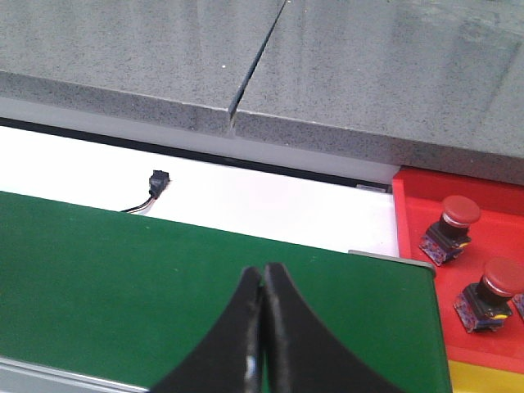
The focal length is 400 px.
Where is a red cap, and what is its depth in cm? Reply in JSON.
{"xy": [503, 273], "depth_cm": 35.4}
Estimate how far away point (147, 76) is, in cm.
52.8
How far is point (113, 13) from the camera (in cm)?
67.7
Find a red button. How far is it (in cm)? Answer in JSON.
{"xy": [461, 209], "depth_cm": 41.1}
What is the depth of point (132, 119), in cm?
52.0
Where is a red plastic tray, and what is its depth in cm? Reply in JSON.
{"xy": [421, 190], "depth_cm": 52.2}
